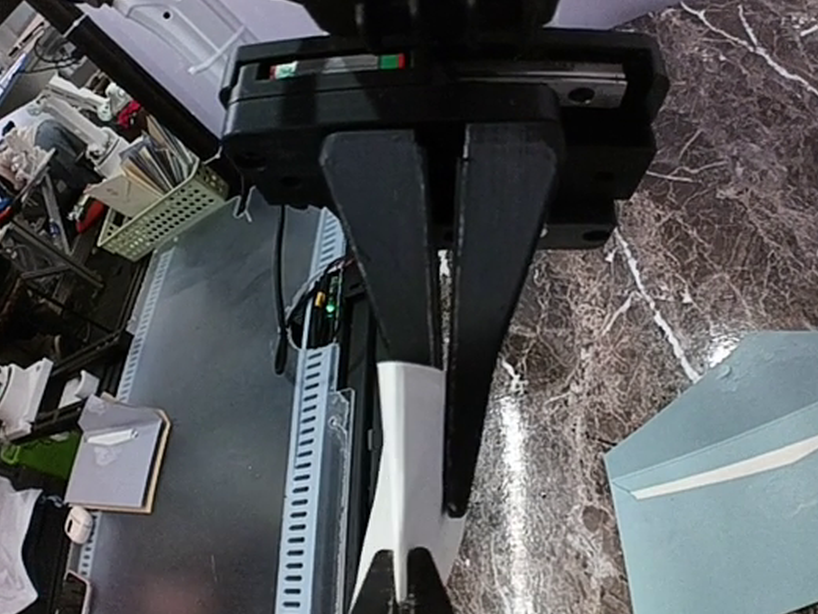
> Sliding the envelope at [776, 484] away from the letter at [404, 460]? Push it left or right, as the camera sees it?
right
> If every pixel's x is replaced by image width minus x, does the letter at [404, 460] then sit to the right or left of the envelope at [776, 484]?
right
